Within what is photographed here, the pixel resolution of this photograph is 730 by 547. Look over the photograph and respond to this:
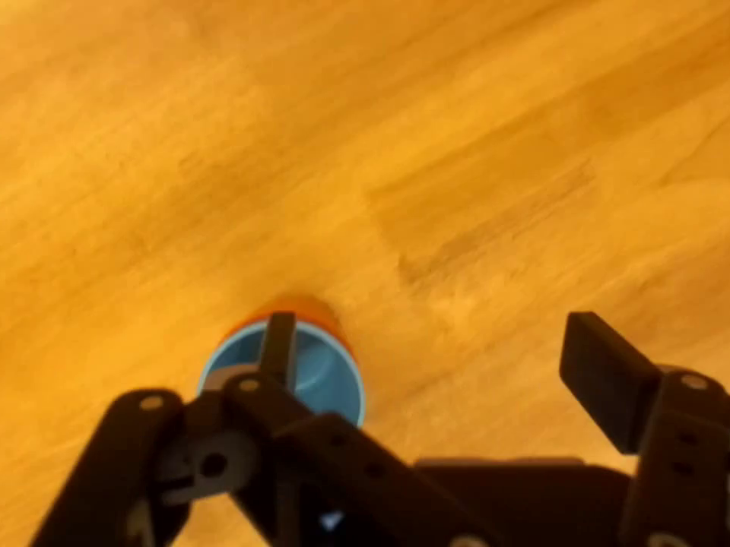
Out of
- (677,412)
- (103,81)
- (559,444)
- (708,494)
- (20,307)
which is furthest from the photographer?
(559,444)

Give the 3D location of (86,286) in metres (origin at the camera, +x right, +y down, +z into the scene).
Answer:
(-0.175, 0.008, 0.342)

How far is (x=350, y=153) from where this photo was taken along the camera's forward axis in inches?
13.26

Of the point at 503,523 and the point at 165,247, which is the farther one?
the point at 165,247

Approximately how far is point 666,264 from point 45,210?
38.7 centimetres

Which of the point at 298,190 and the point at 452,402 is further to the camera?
the point at 452,402

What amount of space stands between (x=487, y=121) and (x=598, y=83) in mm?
68

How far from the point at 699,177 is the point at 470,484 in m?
0.33

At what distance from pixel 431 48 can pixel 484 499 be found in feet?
0.96

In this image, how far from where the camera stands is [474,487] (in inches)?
3.58

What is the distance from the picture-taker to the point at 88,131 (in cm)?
32.5

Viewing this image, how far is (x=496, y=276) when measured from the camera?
14.04 inches

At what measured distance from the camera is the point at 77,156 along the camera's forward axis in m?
0.33

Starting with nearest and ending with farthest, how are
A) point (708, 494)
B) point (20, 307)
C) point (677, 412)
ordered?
point (708, 494)
point (677, 412)
point (20, 307)

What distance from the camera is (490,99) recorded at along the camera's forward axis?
1.103 ft

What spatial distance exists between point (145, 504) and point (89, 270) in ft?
0.96

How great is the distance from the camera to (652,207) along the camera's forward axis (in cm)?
35.4

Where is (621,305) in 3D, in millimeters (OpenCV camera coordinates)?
(163, 20, 365)

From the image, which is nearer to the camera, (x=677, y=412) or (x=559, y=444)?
(x=677, y=412)

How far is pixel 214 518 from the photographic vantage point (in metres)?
0.38

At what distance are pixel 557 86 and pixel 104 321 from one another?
0.31 m

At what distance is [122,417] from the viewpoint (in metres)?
0.10

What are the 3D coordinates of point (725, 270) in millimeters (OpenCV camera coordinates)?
(226, -2, 364)
